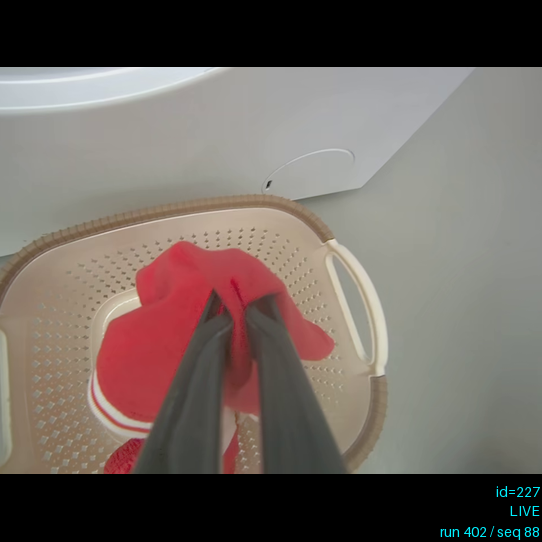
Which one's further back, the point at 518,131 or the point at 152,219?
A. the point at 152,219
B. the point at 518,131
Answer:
B. the point at 518,131
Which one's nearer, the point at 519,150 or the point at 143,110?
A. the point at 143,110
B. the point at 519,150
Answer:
A. the point at 143,110
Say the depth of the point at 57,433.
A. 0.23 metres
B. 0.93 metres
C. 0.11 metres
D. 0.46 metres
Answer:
A. 0.23 metres
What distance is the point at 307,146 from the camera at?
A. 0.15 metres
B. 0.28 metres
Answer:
B. 0.28 metres
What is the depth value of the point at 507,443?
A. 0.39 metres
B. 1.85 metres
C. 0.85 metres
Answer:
A. 0.39 metres
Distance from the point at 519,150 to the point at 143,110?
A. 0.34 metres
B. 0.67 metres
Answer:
B. 0.67 metres
